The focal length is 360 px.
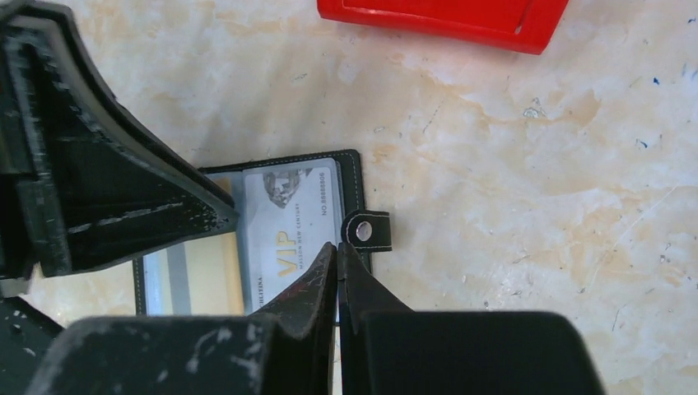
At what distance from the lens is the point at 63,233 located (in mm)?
144

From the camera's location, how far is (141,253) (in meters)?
0.173

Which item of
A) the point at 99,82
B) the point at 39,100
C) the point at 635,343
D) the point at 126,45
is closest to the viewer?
the point at 39,100

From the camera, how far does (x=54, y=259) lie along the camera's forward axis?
14.7 cm

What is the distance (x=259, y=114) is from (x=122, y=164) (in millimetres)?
95

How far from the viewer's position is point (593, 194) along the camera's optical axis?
0.627 ft

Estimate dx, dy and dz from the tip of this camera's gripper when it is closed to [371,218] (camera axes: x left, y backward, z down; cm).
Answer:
(-1.6, -4.5, -1.0)

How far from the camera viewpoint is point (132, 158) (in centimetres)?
14.8

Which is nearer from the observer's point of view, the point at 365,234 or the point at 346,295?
the point at 346,295

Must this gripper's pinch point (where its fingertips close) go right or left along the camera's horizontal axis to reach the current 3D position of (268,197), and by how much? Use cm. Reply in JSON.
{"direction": "left", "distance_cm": 4.5}

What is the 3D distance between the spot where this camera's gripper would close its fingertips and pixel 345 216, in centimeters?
6.0

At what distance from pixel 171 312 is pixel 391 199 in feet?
0.514

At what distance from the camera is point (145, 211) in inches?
6.61

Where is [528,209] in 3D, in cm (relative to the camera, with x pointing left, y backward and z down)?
(-9.9, -19.7, 0.5)

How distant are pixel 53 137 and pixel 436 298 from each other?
19.4cm

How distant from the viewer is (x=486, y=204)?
0.660ft

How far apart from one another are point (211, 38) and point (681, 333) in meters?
0.322

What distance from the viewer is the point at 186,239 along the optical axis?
0.190 metres

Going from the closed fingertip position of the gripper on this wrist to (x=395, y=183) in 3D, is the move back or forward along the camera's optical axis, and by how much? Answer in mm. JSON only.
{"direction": "forward", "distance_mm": 62}

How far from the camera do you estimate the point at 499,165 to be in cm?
20.1

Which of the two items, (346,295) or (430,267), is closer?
(346,295)

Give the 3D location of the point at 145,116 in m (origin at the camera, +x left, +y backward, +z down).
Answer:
(0.142, -0.245, -0.058)

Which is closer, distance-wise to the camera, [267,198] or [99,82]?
[99,82]

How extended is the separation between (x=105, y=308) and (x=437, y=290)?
226 millimetres

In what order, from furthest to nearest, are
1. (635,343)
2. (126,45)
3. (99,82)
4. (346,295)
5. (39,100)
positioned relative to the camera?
(126,45) → (635,343) → (99,82) → (39,100) → (346,295)

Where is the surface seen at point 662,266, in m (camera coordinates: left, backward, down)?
(-0.163, -0.184, 0.035)

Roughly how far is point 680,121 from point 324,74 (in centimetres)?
19.6
